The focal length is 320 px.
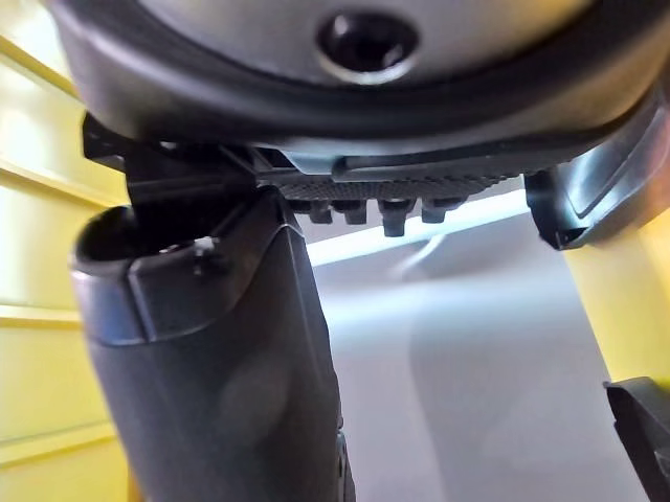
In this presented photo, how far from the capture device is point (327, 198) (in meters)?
0.103

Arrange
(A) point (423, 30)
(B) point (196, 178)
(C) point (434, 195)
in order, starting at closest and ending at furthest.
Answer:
1. (A) point (423, 30)
2. (B) point (196, 178)
3. (C) point (434, 195)

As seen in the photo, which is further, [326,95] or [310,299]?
[310,299]

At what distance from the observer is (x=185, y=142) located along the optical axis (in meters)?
0.066

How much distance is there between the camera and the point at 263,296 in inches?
2.44

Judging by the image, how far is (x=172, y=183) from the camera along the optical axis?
6.5 cm

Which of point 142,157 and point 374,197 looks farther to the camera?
point 374,197

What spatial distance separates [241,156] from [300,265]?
30mm

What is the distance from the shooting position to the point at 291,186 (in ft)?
0.295

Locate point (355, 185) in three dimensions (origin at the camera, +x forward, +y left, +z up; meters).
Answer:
(0.089, -0.004, 0.020)

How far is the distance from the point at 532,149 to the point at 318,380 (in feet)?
0.236

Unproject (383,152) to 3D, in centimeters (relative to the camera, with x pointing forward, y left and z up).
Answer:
(6.3, -0.8, 2.1)

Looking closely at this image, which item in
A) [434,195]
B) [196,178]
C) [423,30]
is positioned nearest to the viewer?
[423,30]

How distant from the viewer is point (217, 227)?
63 mm

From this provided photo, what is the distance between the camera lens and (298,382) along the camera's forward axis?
70mm

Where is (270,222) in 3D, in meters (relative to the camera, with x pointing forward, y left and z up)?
(0.071, 0.016, 0.007)

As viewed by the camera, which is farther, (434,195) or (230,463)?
(434,195)

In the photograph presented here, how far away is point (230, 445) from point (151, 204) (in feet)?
0.164

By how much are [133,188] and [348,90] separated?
0.155ft

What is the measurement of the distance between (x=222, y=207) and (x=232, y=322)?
0.026m

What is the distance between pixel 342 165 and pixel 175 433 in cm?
6.0

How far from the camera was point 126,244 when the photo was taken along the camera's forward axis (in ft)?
0.207

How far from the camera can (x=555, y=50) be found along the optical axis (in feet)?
0.163
